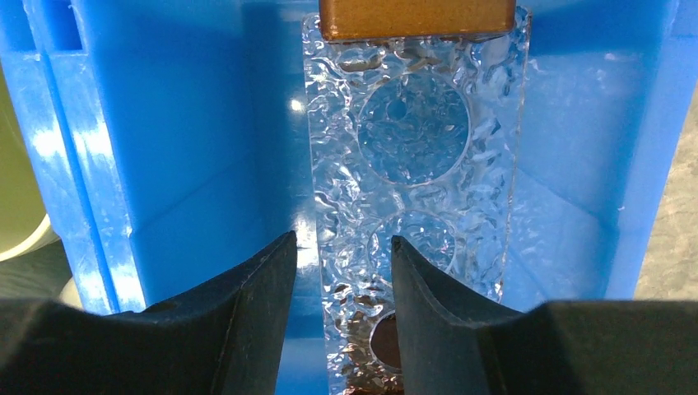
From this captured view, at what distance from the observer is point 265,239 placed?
0.706 feet

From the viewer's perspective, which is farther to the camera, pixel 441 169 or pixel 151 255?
pixel 441 169

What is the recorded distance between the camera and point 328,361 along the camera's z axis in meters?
0.161

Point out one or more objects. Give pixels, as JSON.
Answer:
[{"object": "clear dimpled dish", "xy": [411, 164]}]

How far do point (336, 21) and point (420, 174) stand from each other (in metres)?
0.058

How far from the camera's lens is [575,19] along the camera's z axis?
0.349 ft

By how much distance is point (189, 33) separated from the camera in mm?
125

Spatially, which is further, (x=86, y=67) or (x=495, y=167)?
(x=495, y=167)

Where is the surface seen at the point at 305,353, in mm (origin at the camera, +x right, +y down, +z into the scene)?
(-33, 104, 234)

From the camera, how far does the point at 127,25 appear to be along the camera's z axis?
9.2cm

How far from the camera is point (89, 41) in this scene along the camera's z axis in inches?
3.20

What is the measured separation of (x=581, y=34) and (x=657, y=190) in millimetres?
50

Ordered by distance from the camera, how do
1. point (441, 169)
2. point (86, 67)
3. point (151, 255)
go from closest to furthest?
point (86, 67) → point (151, 255) → point (441, 169)

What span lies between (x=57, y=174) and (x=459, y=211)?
12.4 centimetres

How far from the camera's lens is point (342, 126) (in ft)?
0.402

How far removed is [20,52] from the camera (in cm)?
8.1

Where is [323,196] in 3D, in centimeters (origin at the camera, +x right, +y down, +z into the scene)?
(-1.2, 0.0, 13.1)

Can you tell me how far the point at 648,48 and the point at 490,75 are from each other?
0.141ft
